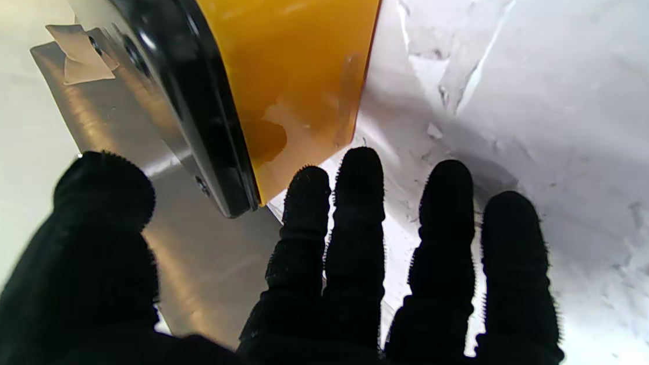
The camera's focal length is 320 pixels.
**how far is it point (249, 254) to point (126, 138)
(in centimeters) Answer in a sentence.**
The distance from point (249, 254) to point (126, 138) is 29.2cm.

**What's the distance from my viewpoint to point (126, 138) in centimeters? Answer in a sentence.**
In camera coordinates, point (126, 138) has a depth of 52.9cm.

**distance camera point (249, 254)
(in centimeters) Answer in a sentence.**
Relative to the camera, point (249, 254) sits at a depth of 43.9cm.

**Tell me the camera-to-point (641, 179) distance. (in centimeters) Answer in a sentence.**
The camera sees point (641, 179) at a depth of 7.4cm.

